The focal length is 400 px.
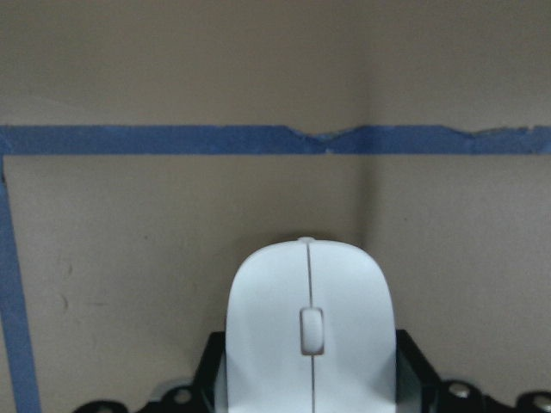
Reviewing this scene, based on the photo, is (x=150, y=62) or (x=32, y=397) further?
(x=32, y=397)

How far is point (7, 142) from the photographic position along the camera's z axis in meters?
0.136

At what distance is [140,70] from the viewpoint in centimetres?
13.2

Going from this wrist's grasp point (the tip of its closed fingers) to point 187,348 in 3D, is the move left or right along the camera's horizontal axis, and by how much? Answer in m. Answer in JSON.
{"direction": "left", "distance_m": 0.047}

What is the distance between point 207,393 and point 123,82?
10.2cm

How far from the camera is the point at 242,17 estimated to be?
5.10 inches

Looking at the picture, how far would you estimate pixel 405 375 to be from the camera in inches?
5.14

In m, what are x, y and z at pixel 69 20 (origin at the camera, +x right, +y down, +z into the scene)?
(-0.069, -0.060, 0.128)

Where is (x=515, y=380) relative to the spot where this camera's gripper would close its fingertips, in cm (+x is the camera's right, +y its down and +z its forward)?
(8.5, 1.3, 0.2)

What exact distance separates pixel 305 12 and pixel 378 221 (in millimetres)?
76

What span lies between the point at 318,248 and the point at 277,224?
0.062ft

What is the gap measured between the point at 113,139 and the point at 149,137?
12 mm

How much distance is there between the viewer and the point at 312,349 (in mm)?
131

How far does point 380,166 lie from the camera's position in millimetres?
141

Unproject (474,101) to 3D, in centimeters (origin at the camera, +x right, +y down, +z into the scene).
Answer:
(6.7, -3.6, 13.7)

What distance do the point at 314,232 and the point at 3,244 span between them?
114 millimetres

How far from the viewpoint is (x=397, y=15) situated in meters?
0.131

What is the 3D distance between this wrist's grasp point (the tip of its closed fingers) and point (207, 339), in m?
0.040

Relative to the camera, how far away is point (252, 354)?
0.131 metres

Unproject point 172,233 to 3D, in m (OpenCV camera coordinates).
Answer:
(-0.039, 0.011, 0.145)

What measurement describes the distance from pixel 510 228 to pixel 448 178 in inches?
1.24

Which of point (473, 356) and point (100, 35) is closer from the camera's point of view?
point (100, 35)

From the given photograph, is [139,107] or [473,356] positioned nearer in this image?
[139,107]

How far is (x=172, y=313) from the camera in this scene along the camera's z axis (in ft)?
0.498
